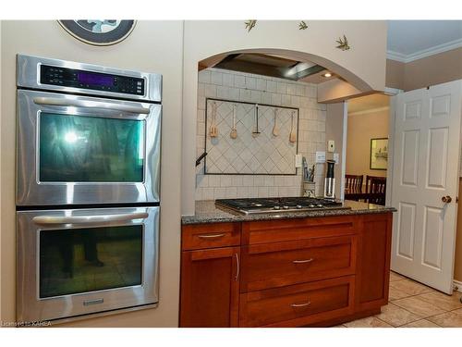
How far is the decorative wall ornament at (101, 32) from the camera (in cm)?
144.6
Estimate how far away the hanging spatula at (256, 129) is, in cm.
265.0
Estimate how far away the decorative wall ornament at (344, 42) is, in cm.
218.8
